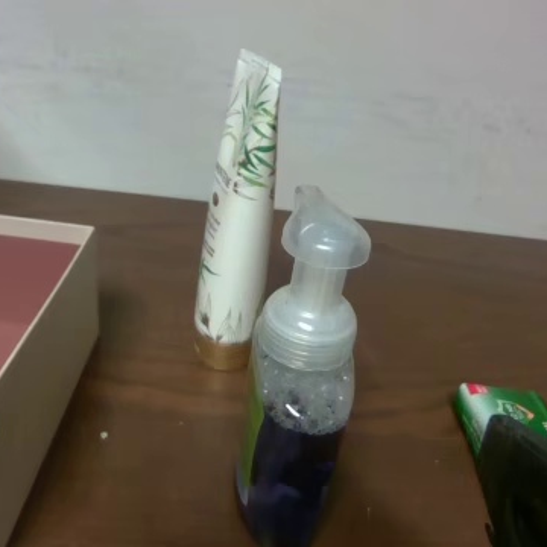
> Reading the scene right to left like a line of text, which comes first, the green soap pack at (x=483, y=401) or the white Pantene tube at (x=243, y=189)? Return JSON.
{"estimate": "the green soap pack"}
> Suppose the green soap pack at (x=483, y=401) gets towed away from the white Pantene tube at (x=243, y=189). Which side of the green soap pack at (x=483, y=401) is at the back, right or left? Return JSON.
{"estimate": "left"}
